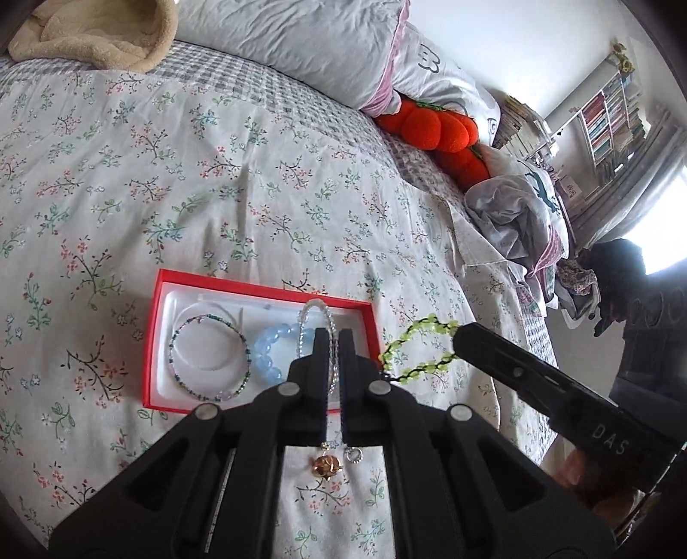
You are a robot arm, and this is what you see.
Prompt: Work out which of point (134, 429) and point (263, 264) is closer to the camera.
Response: point (134, 429)

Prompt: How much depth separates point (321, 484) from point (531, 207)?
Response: 38.0 cm

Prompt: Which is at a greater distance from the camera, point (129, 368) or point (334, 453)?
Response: point (334, 453)

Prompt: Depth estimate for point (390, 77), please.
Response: 54.7 cm

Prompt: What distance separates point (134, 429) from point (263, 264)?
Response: 19.4 cm

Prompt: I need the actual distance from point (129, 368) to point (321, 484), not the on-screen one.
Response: 18.4 cm

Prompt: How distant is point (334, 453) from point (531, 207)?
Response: 73.1 cm

